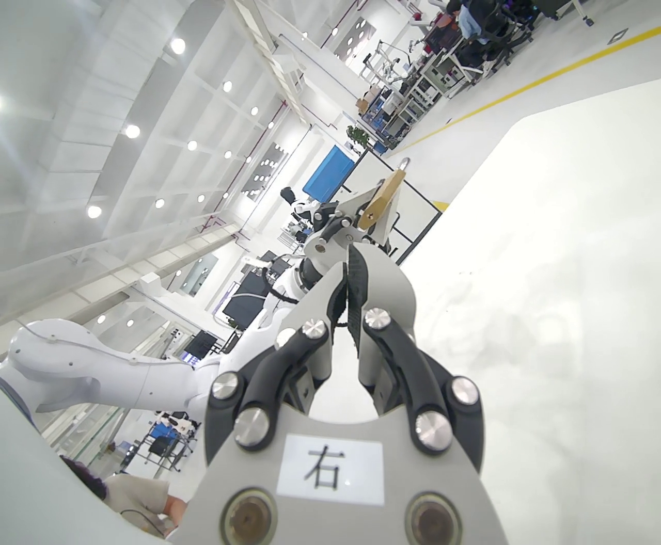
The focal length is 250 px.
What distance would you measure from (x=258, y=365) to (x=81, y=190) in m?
4.50

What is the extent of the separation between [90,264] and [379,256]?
17.540 ft

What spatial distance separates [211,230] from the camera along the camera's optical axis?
19.670ft

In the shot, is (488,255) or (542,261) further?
(488,255)

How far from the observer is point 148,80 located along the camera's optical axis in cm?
298.6

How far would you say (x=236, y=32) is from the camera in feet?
12.27

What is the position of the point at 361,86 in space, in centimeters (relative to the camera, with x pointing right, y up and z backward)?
(62.9, 335.6, -472.1)

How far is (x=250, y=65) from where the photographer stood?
4.47 meters

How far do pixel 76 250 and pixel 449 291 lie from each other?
4932mm

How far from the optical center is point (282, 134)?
605.6cm

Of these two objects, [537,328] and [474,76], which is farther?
[474,76]

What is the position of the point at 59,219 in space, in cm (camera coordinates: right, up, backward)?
(-351.7, 51.8, -296.5)

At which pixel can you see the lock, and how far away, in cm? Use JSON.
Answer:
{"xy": [380, 200], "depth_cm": 18.7}

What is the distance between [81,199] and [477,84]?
5893 mm

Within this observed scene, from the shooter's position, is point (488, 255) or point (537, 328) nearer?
point (537, 328)

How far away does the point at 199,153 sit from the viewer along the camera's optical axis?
184.16 inches

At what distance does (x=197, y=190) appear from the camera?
529.0 centimetres

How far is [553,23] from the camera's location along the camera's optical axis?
97.55 inches
